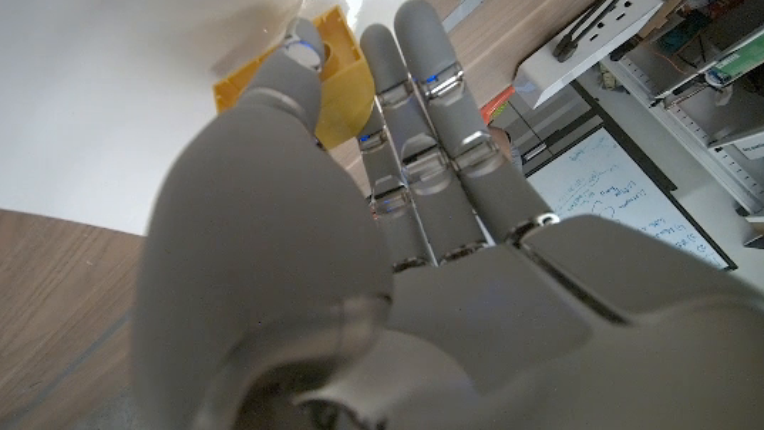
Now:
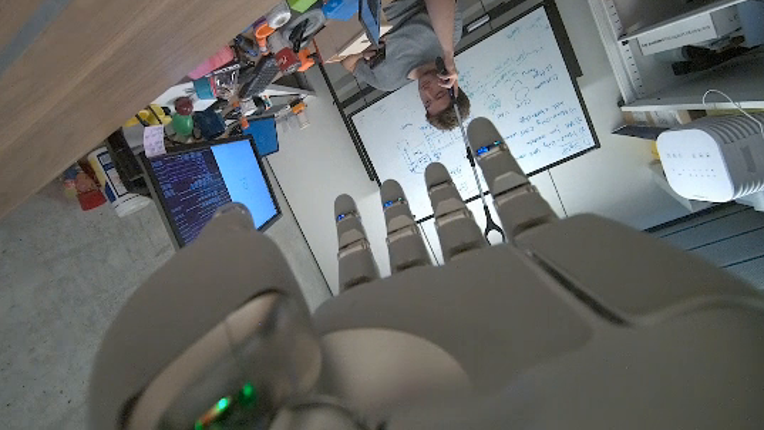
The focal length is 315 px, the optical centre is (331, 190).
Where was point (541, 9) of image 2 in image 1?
[602, 130]
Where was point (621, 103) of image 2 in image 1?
[742, 212]
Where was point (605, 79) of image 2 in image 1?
[706, 187]
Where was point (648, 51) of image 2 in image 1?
[754, 156]
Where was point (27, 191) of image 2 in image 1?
[114, 390]
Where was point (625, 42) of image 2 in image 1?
[718, 148]
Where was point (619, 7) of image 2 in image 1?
[695, 117]
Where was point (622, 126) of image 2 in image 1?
[755, 237]
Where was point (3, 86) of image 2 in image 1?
[117, 334]
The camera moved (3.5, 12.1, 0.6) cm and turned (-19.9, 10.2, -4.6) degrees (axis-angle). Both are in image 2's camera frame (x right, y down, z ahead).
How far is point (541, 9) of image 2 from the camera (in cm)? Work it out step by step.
Same point in image 1: (602, 130)
Lens distortion: small, but non-square pixels can throw off triangulation
Depth by eye ~ 168.9 cm
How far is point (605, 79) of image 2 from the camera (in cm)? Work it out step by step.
Same point in image 1: (706, 187)
Lens distortion: small, but non-square pixels can throw off triangulation
Depth by eye ~ 187.2 cm
